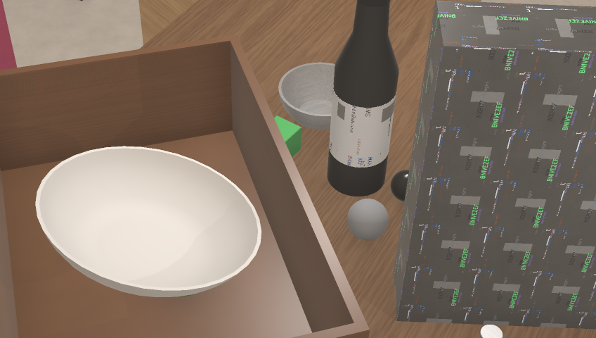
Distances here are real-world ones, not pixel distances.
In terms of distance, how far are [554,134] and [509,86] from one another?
0.189ft

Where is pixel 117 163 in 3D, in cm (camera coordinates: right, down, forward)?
(-15.7, -0.5, 79.2)

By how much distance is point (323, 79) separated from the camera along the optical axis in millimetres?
1024

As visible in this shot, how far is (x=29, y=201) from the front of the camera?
35.27 inches

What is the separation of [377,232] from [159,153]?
0.22m

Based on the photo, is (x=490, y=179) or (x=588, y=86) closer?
(x=588, y=86)

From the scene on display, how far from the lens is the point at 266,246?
86.1 centimetres

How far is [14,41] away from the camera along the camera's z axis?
102.52 inches

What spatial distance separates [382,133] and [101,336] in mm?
319

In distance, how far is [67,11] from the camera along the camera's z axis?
2.72 m

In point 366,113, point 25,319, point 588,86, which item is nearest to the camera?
point 588,86

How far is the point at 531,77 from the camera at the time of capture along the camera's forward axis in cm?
61.9

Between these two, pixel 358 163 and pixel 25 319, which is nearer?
pixel 25 319

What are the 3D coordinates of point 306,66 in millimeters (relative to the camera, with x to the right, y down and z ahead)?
(9, -114, 1013)

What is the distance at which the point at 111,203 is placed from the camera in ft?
2.56

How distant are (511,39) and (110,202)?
36.6cm

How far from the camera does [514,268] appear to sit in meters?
0.75
